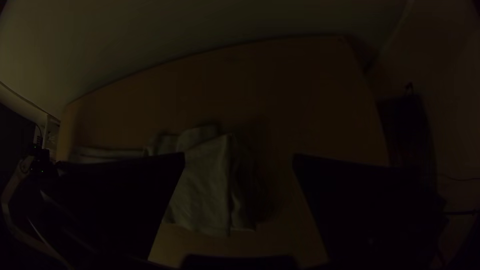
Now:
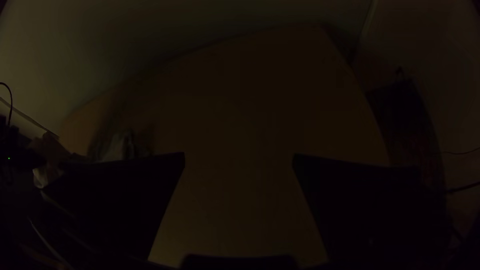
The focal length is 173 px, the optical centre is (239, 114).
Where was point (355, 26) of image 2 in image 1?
[378, 41]
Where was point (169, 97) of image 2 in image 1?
[183, 100]
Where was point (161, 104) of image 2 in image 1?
[173, 107]
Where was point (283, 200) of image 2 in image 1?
[292, 220]
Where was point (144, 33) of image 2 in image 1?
[158, 26]
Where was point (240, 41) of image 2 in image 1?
[263, 46]
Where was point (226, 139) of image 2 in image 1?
[242, 156]
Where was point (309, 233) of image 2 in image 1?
[310, 249]
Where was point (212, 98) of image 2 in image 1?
[230, 109]
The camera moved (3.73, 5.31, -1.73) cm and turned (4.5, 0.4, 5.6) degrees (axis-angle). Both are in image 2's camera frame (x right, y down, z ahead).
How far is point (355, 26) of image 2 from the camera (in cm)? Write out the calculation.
In image 1: (378, 41)
Lens distortion: too large to triangulate
Estimated depth ≈ 46.5 cm
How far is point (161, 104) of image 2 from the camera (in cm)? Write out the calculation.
In image 1: (173, 107)
Lens distortion: too large to triangulate
Estimated depth ≈ 39.0 cm
